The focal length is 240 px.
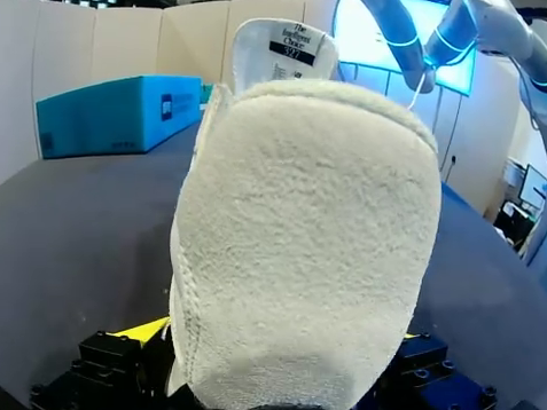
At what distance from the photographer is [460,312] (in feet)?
0.468

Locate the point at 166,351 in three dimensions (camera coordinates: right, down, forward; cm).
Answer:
(-4.1, 5.5, 7.4)

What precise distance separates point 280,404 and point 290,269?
0.040 m

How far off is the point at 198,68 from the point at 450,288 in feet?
8.434

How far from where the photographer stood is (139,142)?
36.7 centimetres

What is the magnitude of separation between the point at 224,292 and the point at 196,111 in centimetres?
70.1

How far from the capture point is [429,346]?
2.34 inches

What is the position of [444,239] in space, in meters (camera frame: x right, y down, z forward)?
(0.211, 0.036, 0.243)

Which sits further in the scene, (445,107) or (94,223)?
(445,107)

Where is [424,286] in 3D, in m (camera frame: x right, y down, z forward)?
(0.130, 0.065, 0.168)

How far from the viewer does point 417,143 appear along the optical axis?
0.048 m

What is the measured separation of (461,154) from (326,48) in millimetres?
2609

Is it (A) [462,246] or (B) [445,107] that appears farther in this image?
(B) [445,107]

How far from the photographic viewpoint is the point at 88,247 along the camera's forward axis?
15.8cm

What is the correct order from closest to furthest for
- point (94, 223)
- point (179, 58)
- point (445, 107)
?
point (94, 223), point (445, 107), point (179, 58)

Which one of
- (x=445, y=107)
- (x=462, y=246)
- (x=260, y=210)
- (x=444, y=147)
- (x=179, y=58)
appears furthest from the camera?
(x=179, y=58)

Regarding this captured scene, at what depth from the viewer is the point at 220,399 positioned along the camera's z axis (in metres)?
0.049

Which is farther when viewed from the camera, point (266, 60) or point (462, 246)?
point (462, 246)

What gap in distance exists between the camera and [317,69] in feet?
0.442

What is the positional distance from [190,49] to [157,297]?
8.581 feet

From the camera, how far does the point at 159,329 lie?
8.0 cm

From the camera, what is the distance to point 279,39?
135mm

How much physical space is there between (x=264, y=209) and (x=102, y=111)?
447 mm
